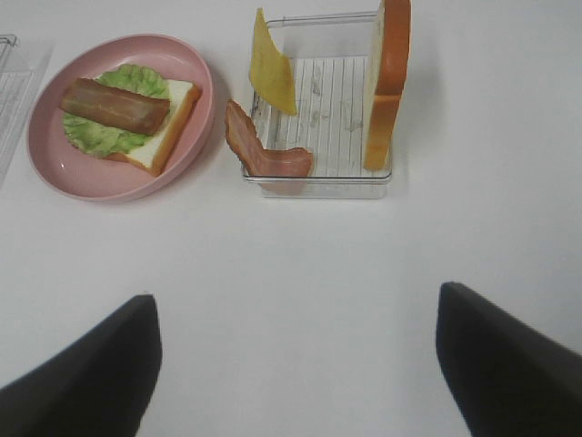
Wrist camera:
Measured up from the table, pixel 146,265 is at 0.0 cm.
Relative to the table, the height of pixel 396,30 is 13.8 cm.
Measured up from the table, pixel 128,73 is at 2.9 cm.
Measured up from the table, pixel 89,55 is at 2.7 cm.
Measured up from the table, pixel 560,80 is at 0.0 cm.
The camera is 39.3 cm above the table.
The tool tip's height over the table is 27.2 cm.
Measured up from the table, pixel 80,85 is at 3.5 cm.
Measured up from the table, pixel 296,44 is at 1.6 cm.
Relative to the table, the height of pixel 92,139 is 2.9 cm.
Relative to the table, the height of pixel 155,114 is 3.5 cm.
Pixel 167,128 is 2.5 cm above the table.
